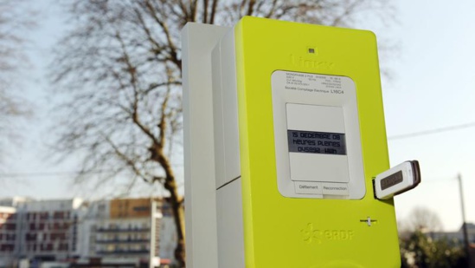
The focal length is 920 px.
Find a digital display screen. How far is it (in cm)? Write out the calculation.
Pixel: (317, 142)
Endpoints: (288, 140), (345, 145)
Size in pixels = sqrt((345 - 288)^2 + (145 - 140)^2) = 57 px
Real size: about 4.5 cm
Depth = focal length * real size / size in pixels = 920 * 4.5 / 57 = 72.6 cm
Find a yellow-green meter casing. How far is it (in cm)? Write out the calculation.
Pixel: (257, 151)
Endpoints: (292, 22), (324, 265)
Size in pixels = sqrt((324 - 292)^2 + (265 - 22)^2) = 245 px
Real size: about 19.0 cm
Depth = focal length * real size / size in pixels = 920 * 19.0 / 245 = 71.3 cm
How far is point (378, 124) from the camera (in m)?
0.729
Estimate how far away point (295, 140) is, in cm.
71.6
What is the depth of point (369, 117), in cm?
72.8
